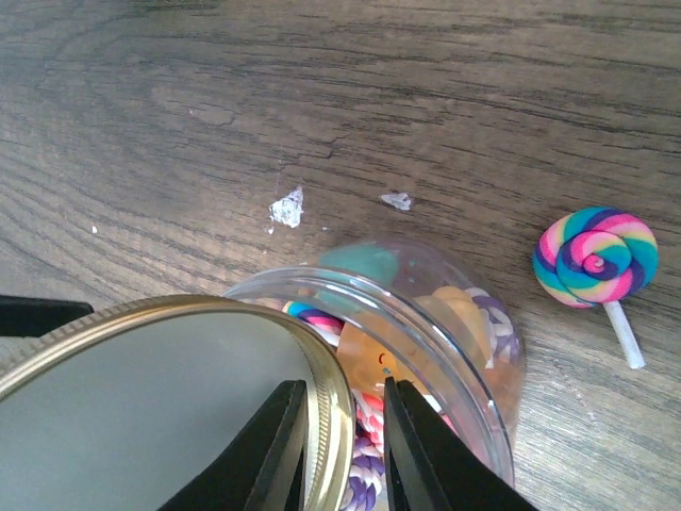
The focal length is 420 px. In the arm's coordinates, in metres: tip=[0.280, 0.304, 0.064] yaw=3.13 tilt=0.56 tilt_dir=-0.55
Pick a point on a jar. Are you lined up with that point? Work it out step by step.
Jar: at (402, 309)
Spot straight below the gripper: (371, 380)
Offset right in the image: about 0.010 m
Offset up in the image: about 0.021 m
Image right, in the arm's axes = (cos(yaw), sin(yaw)) = (cos(3.13), sin(3.13)) = (-1.000, 0.012)
Image up, in the arm's axes = (-sin(yaw), cos(yaw)) = (-0.012, -1.000)
Move = offset right * image right + offset up * image up = 0.010 * (-1.000, 0.012) + 0.021 * (-0.012, -1.000) = (-0.010, -0.021) m
New position = tip + move = (0.280, 0.304) + (-0.010, -0.021) = (0.270, 0.283) m
Distance to move = sqrt((-0.010)^2 + (-0.021)^2) = 0.023 m
Lined up (within 0.02 m)? 0.023 >= 0.02, so no
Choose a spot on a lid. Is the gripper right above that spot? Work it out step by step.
Lid: at (117, 421)
Spot straight below the gripper: (371, 380)
Offset right in the image: about -0.024 m
Offset up in the image: about 0.009 m (measured in the arm's xy plane; from this camera angle, the point appears below the landing spot)
Image right, in the arm's axes = (cos(yaw), sin(yaw)) = (cos(3.13), sin(3.13)) = (-1.000, 0.012)
Image up, in the arm's axes = (-sin(yaw), cos(yaw)) = (-0.012, -1.000)
Move = offset right * image right + offset up * image up = -0.024 * (-1.000, 0.012) + 0.009 * (-0.012, -1.000) = (0.024, -0.009) m
New position = tip + move = (0.280, 0.304) + (0.024, -0.009) = (0.304, 0.295) m
Distance to move = sqrt(0.024^2 + (-0.009)^2) = 0.026 m
Lined up (within 0.02 m)? 0.026 >= 0.02, so no
